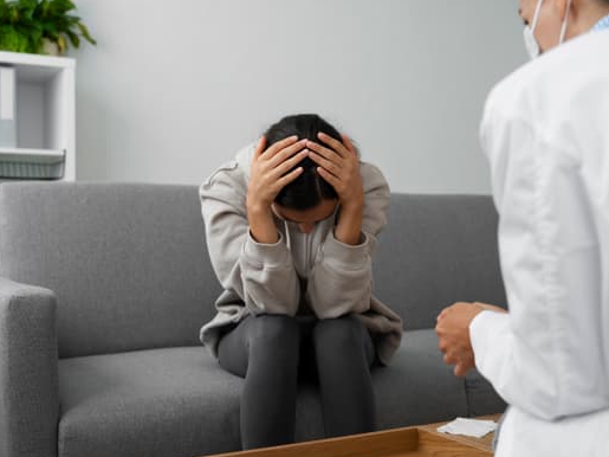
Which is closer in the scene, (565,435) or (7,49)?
(565,435)

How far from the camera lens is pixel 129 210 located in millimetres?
2295

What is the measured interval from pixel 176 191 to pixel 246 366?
68 cm

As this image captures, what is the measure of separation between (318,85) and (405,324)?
1613mm

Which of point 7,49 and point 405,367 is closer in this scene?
point 405,367

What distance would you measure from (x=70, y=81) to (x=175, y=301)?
1.16 m

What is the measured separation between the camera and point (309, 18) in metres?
3.90

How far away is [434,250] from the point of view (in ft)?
8.96

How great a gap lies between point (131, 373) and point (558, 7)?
1370 mm

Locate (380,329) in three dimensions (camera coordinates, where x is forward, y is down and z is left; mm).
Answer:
(2013, 238, -178)

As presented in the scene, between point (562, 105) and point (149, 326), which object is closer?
point (562, 105)

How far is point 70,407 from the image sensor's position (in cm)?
171

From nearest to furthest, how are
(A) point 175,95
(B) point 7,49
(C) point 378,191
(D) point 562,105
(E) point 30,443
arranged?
(D) point 562,105
(E) point 30,443
(C) point 378,191
(B) point 7,49
(A) point 175,95

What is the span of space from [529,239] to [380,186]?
132 cm

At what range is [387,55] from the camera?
13.5 feet

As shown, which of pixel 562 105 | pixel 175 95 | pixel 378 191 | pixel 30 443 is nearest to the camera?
pixel 562 105

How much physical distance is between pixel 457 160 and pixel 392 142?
0.44 meters

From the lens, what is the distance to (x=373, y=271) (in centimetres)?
259

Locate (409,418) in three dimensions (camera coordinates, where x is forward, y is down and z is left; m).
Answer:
(2.05, 0.45, -0.25)

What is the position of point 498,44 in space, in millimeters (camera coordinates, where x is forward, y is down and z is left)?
(4508, -968, -1021)

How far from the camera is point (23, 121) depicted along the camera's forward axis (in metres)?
3.27

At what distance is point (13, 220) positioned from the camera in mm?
2172

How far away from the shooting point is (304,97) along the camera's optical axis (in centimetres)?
388
